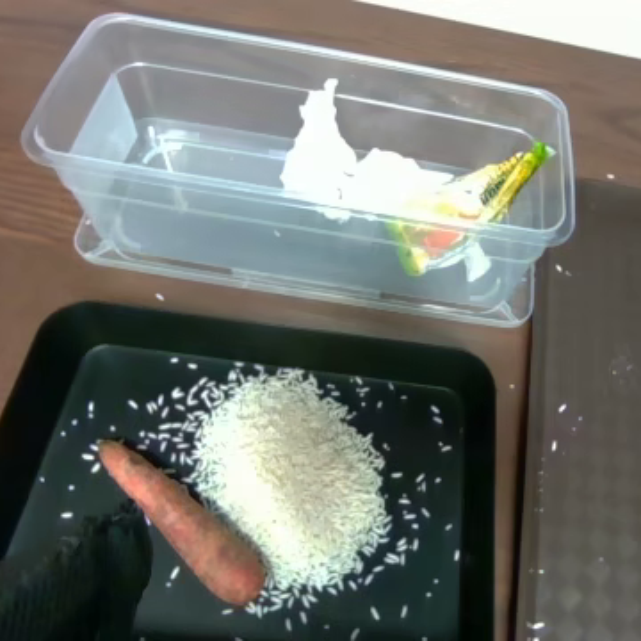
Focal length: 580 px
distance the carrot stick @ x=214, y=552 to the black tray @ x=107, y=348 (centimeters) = 15.6
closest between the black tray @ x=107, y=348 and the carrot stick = carrot stick
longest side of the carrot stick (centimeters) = 12.4
